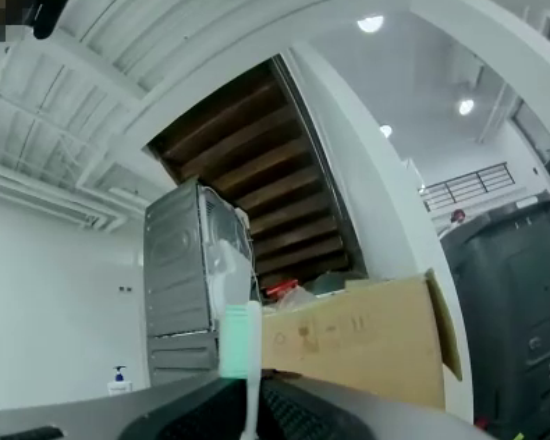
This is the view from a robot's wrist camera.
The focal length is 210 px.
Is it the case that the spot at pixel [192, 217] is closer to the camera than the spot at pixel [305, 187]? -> Yep
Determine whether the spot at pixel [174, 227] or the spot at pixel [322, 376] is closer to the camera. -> It's the spot at pixel [322, 376].
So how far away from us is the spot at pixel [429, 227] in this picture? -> 0.571 m from the camera.
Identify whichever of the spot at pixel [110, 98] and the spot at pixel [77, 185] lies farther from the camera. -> The spot at pixel [77, 185] is farther.
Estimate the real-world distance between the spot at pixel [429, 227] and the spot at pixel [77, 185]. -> About 2.480 m apart.
